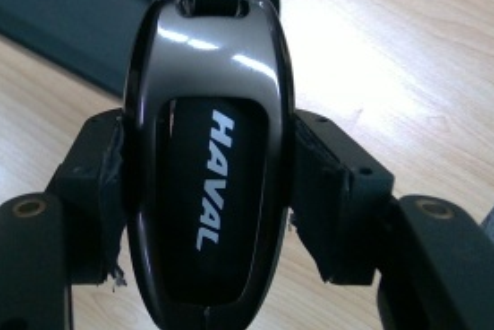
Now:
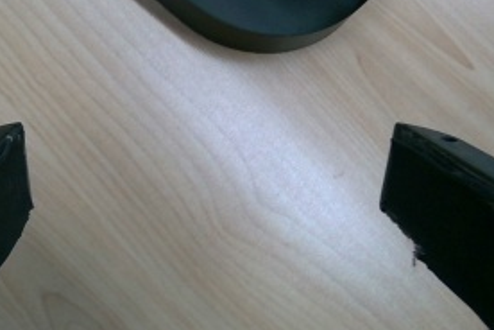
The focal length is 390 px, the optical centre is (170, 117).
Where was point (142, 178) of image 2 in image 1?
hidden
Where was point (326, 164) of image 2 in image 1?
hidden
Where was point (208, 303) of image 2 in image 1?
hidden
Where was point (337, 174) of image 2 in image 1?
hidden
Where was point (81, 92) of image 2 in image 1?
hidden
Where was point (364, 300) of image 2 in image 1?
[294, 258]
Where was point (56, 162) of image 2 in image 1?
hidden
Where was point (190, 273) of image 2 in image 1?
hidden
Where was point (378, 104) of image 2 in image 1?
hidden
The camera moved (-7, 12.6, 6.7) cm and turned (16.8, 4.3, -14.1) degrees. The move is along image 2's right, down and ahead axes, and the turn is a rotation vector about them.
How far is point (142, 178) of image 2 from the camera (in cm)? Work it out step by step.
Match in image 1: hidden, so can't triangulate
Depth ≈ 22.2 cm
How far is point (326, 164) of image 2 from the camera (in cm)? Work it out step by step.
Match in image 1: hidden, so can't triangulate
Depth ≈ 22.9 cm
